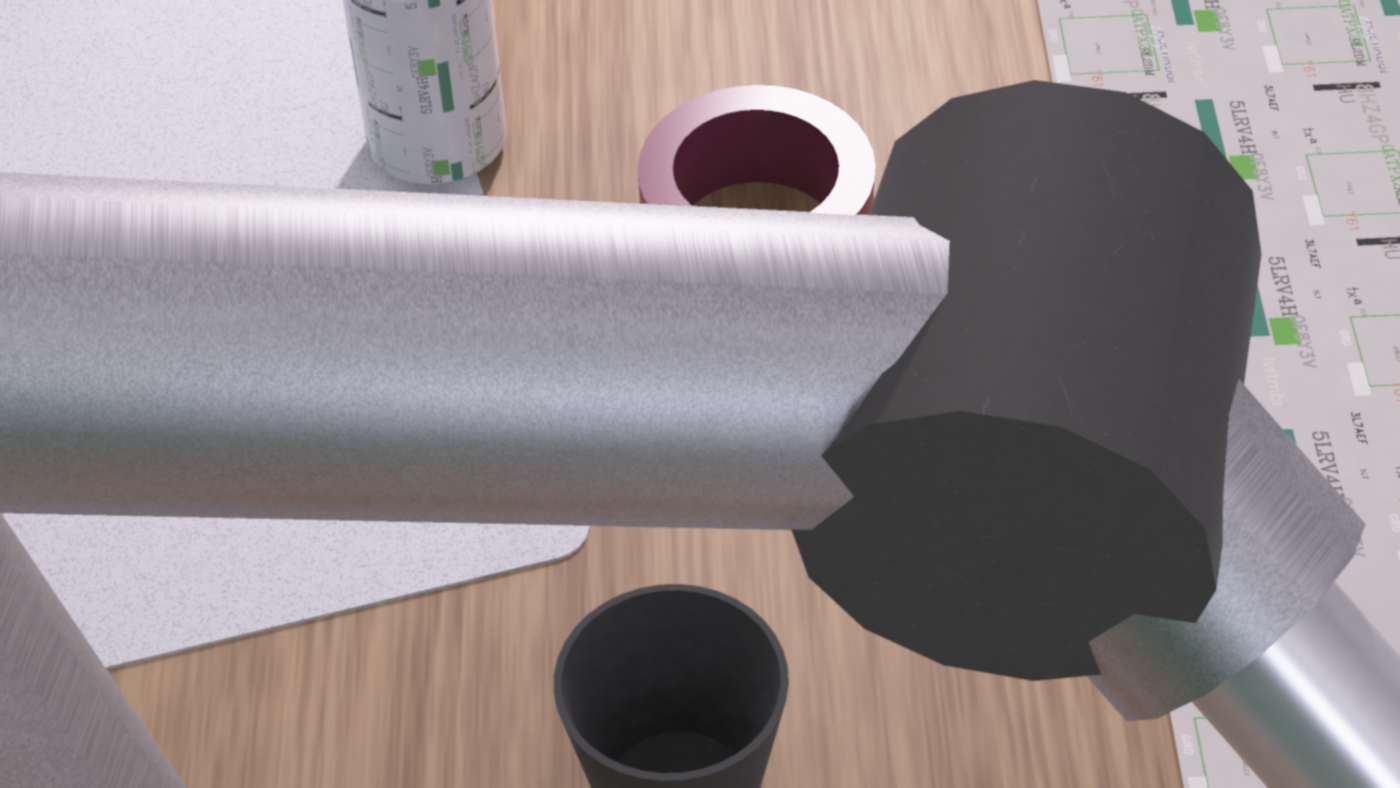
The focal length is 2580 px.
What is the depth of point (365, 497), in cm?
51.8
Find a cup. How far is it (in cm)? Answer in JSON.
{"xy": [672, 690], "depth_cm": 101.2}
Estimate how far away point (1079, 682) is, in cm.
104.2
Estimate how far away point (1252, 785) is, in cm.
187.0
